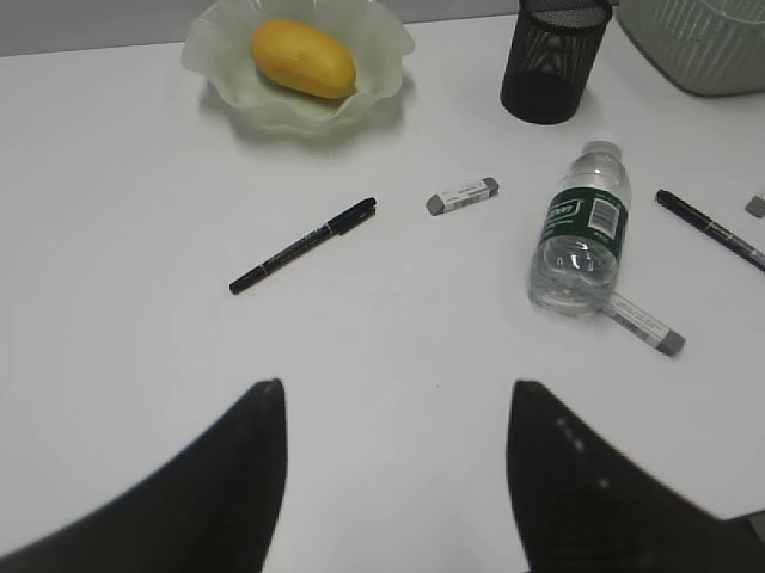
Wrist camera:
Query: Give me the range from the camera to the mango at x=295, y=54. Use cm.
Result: approximately 55.3 cm
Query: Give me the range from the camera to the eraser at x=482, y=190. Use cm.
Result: approximately 50.8 cm
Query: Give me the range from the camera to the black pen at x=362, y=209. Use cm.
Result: approximately 48.9 cm
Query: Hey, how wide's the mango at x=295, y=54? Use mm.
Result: approximately 61 mm
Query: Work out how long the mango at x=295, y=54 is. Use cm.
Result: approximately 11.0 cm
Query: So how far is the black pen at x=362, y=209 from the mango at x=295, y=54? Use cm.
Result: approximately 17.6 cm
